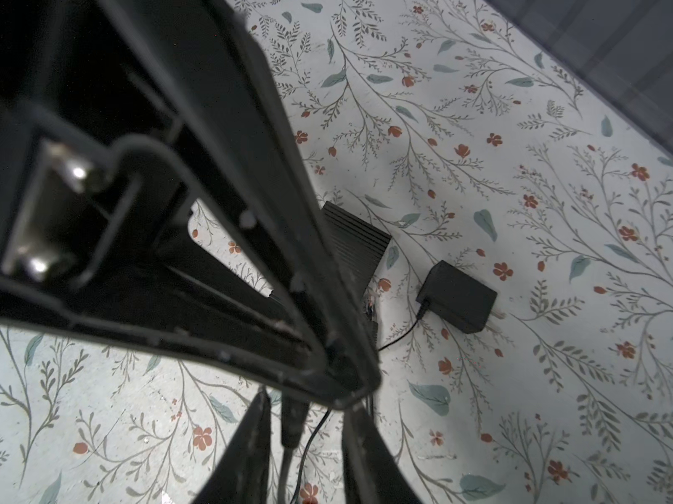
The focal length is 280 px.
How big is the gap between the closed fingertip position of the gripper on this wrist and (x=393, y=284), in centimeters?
18.2

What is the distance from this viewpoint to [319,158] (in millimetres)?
302

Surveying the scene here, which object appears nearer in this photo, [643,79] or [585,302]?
[585,302]

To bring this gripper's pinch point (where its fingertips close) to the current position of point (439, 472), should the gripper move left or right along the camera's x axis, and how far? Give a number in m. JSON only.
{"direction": "right", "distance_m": 0.085}

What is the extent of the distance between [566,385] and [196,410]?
0.295m

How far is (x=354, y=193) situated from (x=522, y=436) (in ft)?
0.758

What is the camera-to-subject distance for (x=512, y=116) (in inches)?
13.47

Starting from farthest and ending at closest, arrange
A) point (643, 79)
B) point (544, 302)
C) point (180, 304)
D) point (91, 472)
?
point (643, 79), point (544, 302), point (91, 472), point (180, 304)

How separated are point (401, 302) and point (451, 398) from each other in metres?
0.078

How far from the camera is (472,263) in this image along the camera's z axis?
278 millimetres

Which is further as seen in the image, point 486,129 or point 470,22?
point 470,22

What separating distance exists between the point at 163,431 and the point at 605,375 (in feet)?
1.160

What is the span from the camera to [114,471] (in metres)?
0.196

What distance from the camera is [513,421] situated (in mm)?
238

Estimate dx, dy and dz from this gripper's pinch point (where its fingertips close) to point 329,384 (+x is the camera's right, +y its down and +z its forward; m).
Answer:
(0.010, -0.020, -0.028)

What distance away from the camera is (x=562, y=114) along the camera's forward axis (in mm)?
349

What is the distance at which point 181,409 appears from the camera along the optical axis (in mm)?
213

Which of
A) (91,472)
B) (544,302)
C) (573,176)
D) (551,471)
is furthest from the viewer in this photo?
(573,176)

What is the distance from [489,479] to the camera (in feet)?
0.731

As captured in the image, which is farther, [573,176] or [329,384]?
[573,176]

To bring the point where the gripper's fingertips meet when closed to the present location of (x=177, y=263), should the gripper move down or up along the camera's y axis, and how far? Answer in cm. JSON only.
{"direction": "up", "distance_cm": 4.6}

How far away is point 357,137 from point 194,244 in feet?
0.883

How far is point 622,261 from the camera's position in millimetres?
293

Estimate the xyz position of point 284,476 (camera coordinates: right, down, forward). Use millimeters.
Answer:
(-37, 149, 200)

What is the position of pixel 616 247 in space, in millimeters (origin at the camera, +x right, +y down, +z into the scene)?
(260, -5, 297)

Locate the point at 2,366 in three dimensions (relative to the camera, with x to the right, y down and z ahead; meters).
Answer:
(-0.277, 0.089, 0.207)

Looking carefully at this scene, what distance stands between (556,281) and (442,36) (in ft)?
1.016
